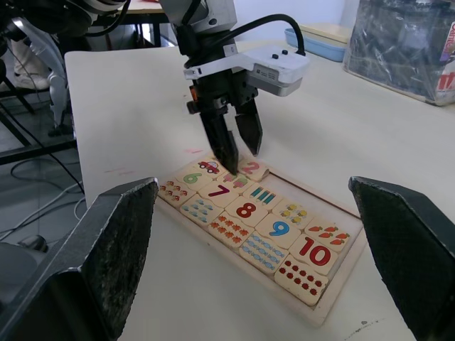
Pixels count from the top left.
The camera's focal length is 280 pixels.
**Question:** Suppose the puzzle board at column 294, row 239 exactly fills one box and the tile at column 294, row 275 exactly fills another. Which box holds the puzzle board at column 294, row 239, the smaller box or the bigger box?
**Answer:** the bigger box

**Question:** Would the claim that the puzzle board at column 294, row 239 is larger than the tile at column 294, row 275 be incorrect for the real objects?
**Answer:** no

